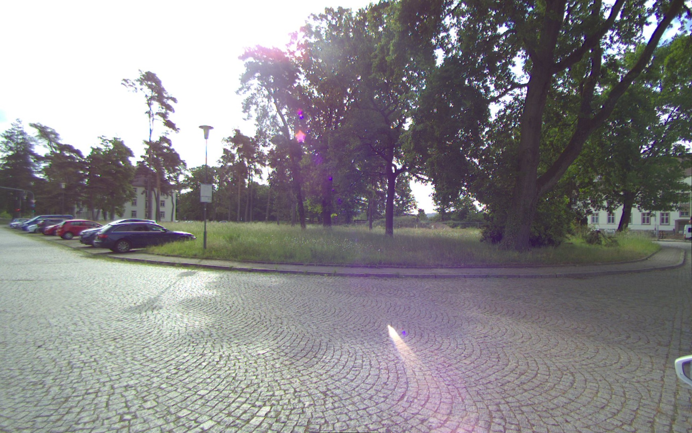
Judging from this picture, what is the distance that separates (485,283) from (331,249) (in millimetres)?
6152

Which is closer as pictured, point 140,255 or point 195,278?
point 195,278

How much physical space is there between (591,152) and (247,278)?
20431 millimetres

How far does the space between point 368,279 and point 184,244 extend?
32.5 feet

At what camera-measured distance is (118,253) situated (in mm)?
14828

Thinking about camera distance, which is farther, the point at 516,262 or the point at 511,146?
the point at 511,146

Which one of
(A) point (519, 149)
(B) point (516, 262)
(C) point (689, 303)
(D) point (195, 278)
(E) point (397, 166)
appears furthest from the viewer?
(E) point (397, 166)

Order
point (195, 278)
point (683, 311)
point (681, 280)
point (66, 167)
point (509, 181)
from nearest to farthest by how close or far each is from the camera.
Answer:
point (683, 311) → point (195, 278) → point (681, 280) → point (509, 181) → point (66, 167)

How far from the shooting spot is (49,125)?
241 feet

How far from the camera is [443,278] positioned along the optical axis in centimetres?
1006

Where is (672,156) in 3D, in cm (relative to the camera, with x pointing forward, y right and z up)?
(3176, 2901, 535)

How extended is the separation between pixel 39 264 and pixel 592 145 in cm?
2568

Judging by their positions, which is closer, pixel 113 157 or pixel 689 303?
pixel 689 303

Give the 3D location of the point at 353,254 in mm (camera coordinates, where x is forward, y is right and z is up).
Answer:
(13275, 169, -1263)

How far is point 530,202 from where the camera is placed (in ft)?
55.2

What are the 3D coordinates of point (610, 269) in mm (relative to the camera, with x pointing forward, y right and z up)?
(12977, 9579, -1782)

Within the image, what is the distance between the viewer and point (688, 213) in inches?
2775

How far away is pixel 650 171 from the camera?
2987 centimetres

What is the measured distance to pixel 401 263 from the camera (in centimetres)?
1255

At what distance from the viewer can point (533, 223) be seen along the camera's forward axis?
806 inches

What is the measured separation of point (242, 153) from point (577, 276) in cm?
6911

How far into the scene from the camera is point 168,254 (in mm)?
14561

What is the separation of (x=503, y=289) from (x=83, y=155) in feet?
251
